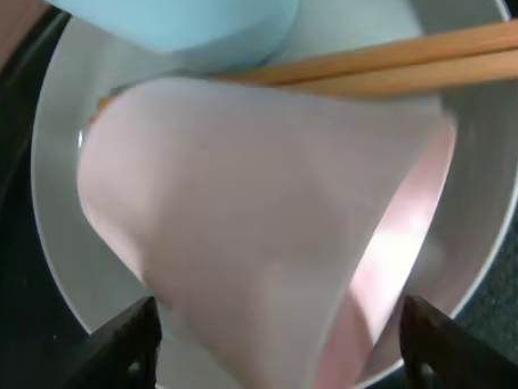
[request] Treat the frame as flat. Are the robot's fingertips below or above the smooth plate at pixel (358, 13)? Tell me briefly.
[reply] The robot's fingertips appear below the smooth plate at pixel (358, 13) in the frame.
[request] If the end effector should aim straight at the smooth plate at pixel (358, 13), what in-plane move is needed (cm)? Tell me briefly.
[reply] 2.9 centimeters right and 6.9 centimeters up.
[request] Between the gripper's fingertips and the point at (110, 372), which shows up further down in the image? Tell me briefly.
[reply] The point at (110, 372) is further down in the image.
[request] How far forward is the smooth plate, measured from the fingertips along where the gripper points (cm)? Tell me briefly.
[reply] Estimated 8.4 centimeters.
